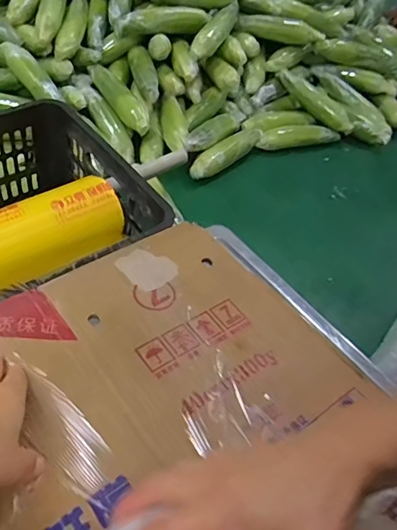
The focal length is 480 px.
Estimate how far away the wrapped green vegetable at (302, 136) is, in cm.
112.0
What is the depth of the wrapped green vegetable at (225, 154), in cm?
106.2
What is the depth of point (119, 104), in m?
1.04
